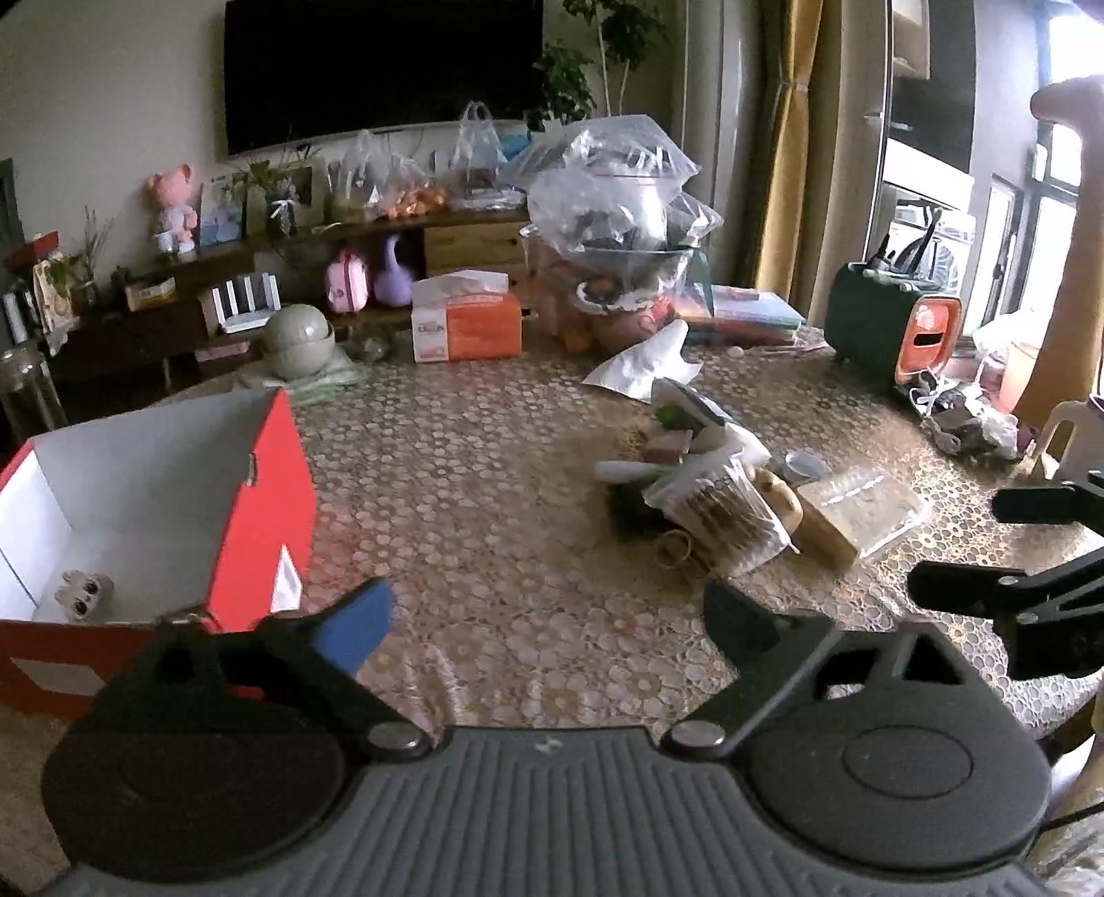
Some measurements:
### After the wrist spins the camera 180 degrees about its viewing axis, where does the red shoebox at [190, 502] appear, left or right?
right

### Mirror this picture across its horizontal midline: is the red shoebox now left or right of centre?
left

